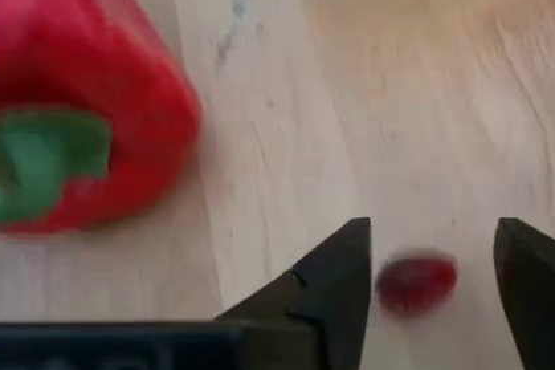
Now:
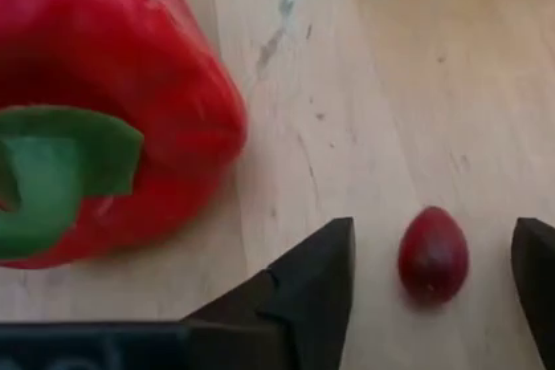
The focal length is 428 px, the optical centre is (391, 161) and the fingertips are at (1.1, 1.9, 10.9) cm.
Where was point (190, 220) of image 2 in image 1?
[159, 197]
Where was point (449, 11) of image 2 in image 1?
[384, 5]
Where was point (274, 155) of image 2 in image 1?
[231, 139]
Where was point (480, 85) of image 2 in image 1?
[409, 71]
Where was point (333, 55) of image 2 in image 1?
[280, 49]
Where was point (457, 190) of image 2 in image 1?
[387, 164]
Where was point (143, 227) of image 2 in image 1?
[119, 203]
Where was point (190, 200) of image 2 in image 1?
[157, 181]
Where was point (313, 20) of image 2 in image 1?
[262, 18]
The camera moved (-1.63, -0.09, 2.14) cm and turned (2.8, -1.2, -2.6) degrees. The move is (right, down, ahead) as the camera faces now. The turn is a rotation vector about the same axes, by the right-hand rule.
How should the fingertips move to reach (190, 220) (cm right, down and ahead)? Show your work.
Same point in image 1: (159, 197)
Lens distortion: small
With the camera's turn undone = (159, 197) rotated by (-2.8, 1.2, 2.6) degrees = (168, 207)
Shift in x = 168 - 190 = -22 px
Pixels from centre = 168 - 391 = -223 px
Depth = (focal length * move right - pixels from centre * move ahead) / shift = (428 * (-1.63) - (-223) * 2.14) / (-22) = (-697.64 - (-477.22)) / (-22) = -220.42 / (-22) = 10.0 cm
Right of the camera = (x - centre x) * depth / focal length = (190 - 391) * 10.0 / 428 = -4.7 cm
Down from the camera = (y - centre y) * depth / focal length = (220 - 161) * 10.0 / 428 = 1.4 cm
From the fingertips = (right, down, depth) - fingertips = (-4.7, 1.4, 10.0) - (1.1, 1.9, 10.9) = (-5.8, -0.5, -0.9) cm
Between the fingers? no
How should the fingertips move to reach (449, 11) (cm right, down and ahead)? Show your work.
Same point in image 1: (384, 5)
Lens distortion: small
With the camera's turn undone = (384, 5) rotated by (-2.8, 1.2, 2.6) degrees = (400, 28)
Shift in x = 400 - 449 = -49 px
Pixels from centre = 400 - 391 = 9 px
Depth = (focal length * move right - pixels from centre * move ahead) / shift = (428 * (-1.63) - 9 * 2.14) / (-49) = (-697.64 - 19.26) / (-49) = -716.9 / (-49) = 14.6 cm
Right of the camera = (x - centre x) * depth / focal length = (449 - 391) * 14.6 / 428 = 2.0 cm
Down from the camera = (y - centre y) * depth / focal length = (11 - 161) * 14.6 / 428 = -5.1 cm
From the fingertips = (right, down, depth) - fingertips = (2.0, -5.1, 14.6) - (1.1, 1.9, 10.9) = (0.9, -7.0, 3.7) cm
Between the fingers? no
